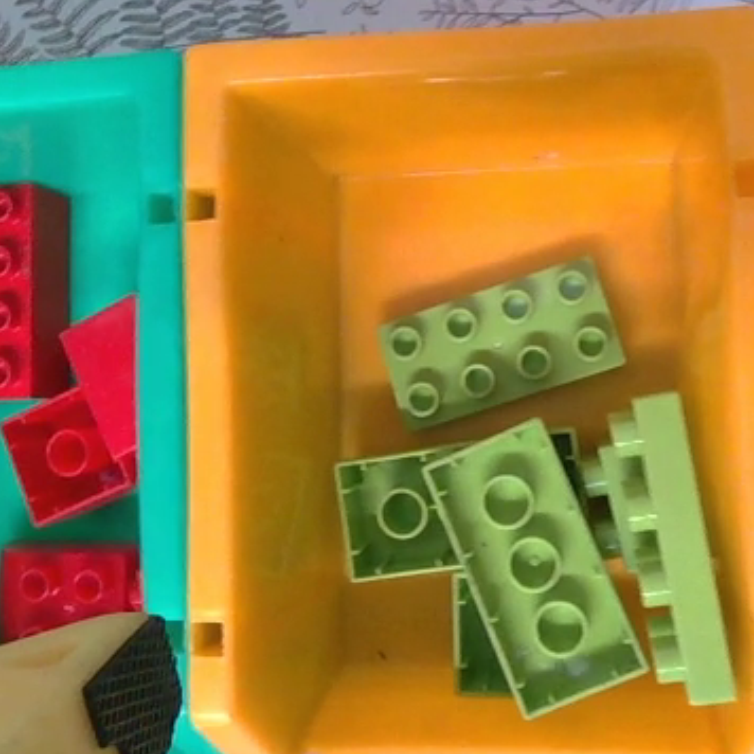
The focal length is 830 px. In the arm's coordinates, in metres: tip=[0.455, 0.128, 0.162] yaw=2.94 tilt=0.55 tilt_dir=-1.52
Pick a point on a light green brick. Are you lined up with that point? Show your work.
Light green brick: pixel (647, 471)
Where the gripper would land: (548, 520)
Gap right in the image ~ 0.023 m
Gap up in the image ~ 0.014 m
Image right, in the arm's axes = (cos(yaw), sin(yaw)) = (cos(2.94), sin(2.94)) = (-0.980, 0.200)
Image up, in the arm's axes = (-sin(yaw), cos(yaw)) = (-0.200, -0.980)
Move = gap right * image right + gap up * image up = 0.023 * (-0.980, 0.200) + 0.014 * (-0.200, -0.980) = (-0.025, -0.009) m
New position = tip + move = (0.455, 0.128) + (-0.025, -0.009) = (0.430, 0.119) m
Length of the move = sqrt((-0.025)**2 + (-0.009)**2) = 0.027 m
Lined up (within 0.02 m)? 0.027 >= 0.02, so no
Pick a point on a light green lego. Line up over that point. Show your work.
Light green lego: pixel (534, 333)
Where the gripper would land: (548, 520)
Gap right in the image ~ -0.004 m
Gap up in the image ~ 0.047 m
Image right, in the arm's axes = (cos(yaw), sin(yaw)) = (cos(2.94), sin(2.94)) = (-0.980, 0.200)
Image up, in the arm's axes = (-sin(yaw), cos(yaw)) = (-0.200, -0.980)
Move = gap right * image right + gap up * image up = -0.004 * (-0.980, 0.200) + 0.047 * (-0.200, -0.980) = (-0.005, -0.047) m
New position = tip + move = (0.455, 0.128) + (-0.005, -0.047) = (0.450, 0.081) m
Length of the move = sqrt((-0.005)**2 + (-0.047)**2) = 0.047 m
Lined up before moving (within 0.02 m)? 0.047 >= 0.02, so no
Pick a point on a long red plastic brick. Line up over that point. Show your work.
Long red plastic brick: pixel (1, 236)
Where the gripper would land: (548, 520)
Gap right in the image ~ -0.159 m
Gap up in the image ~ 0.080 m
Image right, in the arm's axes = (cos(yaw), sin(yaw)) = (cos(2.94), sin(2.94)) = (-0.980, 0.200)
Image up, in the arm's axes = (-sin(yaw), cos(yaw)) = (-0.200, -0.980)
Move = gap right * image right + gap up * image up = -0.159 * (-0.980, 0.200) + 0.080 * (-0.200, -0.980) = (0.140, -0.110) m
New position = tip + move = (0.455, 0.128) + (0.140, -0.110) = (0.595, 0.018) m
Length of the move = sqrt(0.140**2 + (-0.110)**2) = 0.178 m
Lined up before moving (within 0.02 m)? 0.178 >= 0.02, so no
